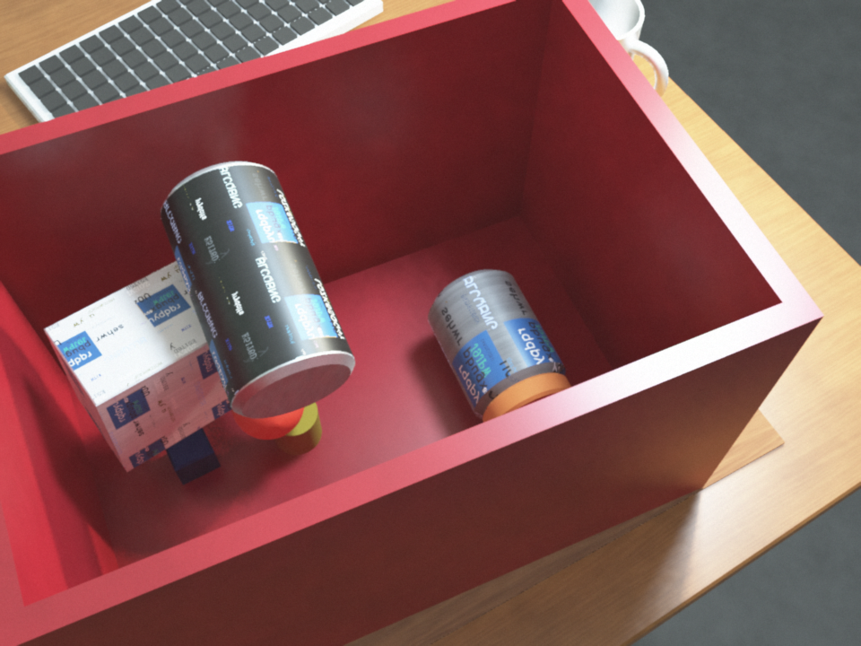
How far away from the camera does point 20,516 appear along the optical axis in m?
0.42

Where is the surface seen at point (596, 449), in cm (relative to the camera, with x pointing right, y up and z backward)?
(8.1, -6.2, -46.9)

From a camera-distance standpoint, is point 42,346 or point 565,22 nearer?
point 565,22

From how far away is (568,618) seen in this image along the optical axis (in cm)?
59.3

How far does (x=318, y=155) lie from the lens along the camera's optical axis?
0.59m

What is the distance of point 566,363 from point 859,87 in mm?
1659

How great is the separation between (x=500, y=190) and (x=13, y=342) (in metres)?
0.35

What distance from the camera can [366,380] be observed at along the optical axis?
0.67 meters

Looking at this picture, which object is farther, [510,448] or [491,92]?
[491,92]

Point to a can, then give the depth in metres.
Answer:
[256,290], 0.468 metres

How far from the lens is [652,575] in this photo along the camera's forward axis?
0.61 m

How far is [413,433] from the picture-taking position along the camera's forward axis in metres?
0.65

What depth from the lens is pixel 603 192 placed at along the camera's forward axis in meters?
0.59

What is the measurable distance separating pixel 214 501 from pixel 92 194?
8.34 inches

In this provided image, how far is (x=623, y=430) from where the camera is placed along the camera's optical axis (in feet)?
1.52

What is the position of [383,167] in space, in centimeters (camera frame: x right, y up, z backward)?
(-3.1, 10.1, -62.6)

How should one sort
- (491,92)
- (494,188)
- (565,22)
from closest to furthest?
(565,22) < (491,92) < (494,188)

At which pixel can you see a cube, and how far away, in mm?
(193, 457), 610 mm

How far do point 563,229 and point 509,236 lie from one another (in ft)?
0.23
